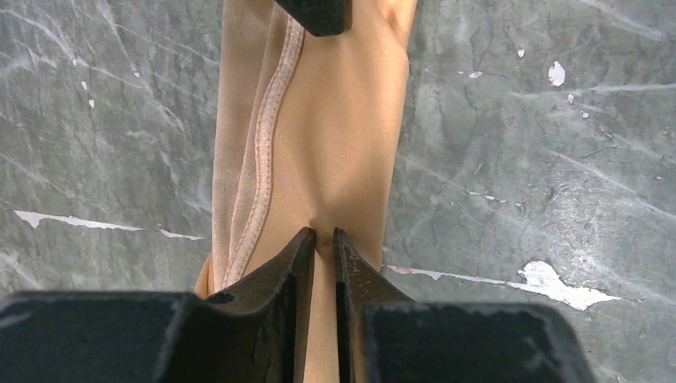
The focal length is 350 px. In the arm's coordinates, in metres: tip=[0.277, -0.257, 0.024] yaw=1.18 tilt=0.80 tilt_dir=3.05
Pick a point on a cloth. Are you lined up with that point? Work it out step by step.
Cloth: pixel (313, 89)
Where the gripper would land if lowered vertically: (332, 227)
Error right in the image ≈ -0.006 m
Error up in the image ≈ 0.061 m
Image right, in the arm's axes = (cos(yaw), sin(yaw)) = (cos(1.18), sin(1.18)) = (0.381, 0.925)
Image up, in the arm's axes = (-sin(yaw), cos(yaw)) = (-0.925, 0.381)
Move = error right × image right + error up × image up = -0.006 × (0.381, 0.925) + 0.061 × (-0.925, 0.381) = (-0.059, 0.018) m
New position = tip + move = (0.277, -0.257) + (-0.059, 0.018) = (0.218, -0.239) m
Length of the move = √((-0.059)² + 0.018²) = 0.062 m
Lined up (within 0.02 m)? 0.062 ≥ 0.02, so no
